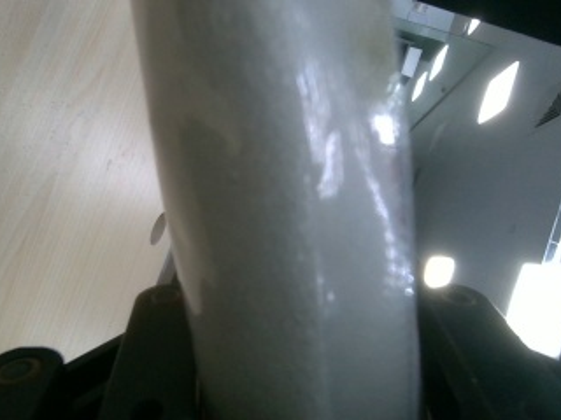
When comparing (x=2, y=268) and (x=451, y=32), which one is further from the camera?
(x=451, y=32)

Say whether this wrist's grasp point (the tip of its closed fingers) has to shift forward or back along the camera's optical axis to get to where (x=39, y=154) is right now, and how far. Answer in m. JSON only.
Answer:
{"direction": "forward", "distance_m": 0.138}

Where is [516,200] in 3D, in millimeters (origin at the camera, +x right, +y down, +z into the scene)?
(1159, -47, 1956)

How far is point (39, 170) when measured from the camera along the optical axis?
25.6 cm

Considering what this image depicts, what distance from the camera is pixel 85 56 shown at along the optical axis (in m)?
0.263

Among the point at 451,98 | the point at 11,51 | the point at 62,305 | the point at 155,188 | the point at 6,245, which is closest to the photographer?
the point at 11,51

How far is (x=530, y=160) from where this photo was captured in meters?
1.960

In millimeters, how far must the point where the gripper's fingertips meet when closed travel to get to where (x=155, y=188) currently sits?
415

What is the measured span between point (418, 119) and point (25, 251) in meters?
2.906

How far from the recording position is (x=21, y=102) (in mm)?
220

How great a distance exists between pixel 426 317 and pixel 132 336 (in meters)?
0.053

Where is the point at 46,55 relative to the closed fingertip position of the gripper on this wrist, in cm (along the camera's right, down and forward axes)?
(-14.6, -10.3, 11.3)

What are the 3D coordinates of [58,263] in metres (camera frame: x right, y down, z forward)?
(-0.197, 0.048, 0.324)

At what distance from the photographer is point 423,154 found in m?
2.690

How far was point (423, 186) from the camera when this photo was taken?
101.87 inches

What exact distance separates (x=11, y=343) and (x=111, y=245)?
14.5 cm

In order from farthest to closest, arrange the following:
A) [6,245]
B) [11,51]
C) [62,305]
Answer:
1. [62,305]
2. [6,245]
3. [11,51]

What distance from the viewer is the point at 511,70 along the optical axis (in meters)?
2.252

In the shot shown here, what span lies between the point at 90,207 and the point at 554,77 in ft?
7.736

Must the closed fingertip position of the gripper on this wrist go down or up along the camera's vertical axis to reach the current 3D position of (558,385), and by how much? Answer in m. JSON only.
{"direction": "down", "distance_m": 0.019}

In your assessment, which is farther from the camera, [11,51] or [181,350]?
[11,51]

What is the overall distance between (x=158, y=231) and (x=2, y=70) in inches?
15.13

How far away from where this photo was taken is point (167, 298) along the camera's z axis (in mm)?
77

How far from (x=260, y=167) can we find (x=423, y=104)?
3054 mm

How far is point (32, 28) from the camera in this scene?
208mm

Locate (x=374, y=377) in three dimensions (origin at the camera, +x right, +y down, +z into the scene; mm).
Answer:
(15, 27, 63)

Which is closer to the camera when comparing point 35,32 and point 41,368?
point 41,368
